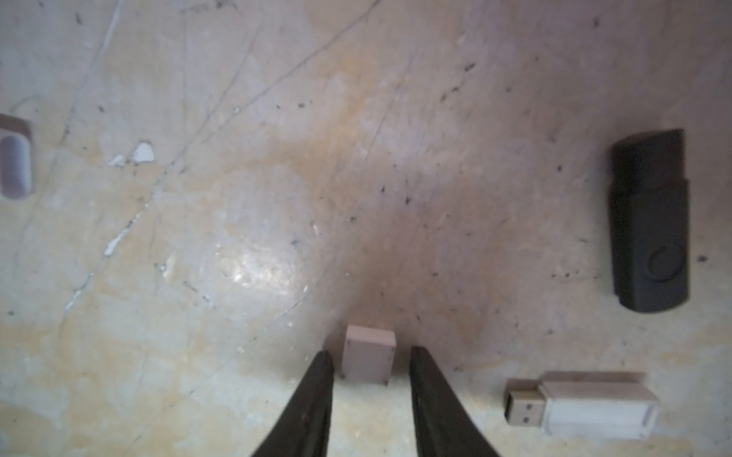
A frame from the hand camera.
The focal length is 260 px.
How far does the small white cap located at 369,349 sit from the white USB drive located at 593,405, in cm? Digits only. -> 8.8
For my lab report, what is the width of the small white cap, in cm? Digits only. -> 1.8
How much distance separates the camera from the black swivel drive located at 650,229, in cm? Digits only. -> 7.9
